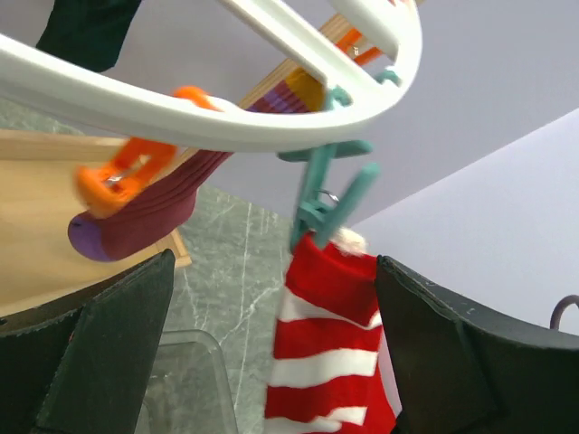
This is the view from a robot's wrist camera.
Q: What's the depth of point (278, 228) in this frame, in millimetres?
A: Roughly 925mm from the viewpoint.
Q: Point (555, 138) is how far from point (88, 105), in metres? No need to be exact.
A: I'd say 0.99m.
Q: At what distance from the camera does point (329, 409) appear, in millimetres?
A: Point (329, 409) sits about 171mm away.
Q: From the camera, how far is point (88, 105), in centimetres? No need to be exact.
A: Depth: 8cm.
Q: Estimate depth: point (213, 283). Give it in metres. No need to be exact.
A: Around 0.67m.
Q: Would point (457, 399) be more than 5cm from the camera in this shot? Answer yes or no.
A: Yes
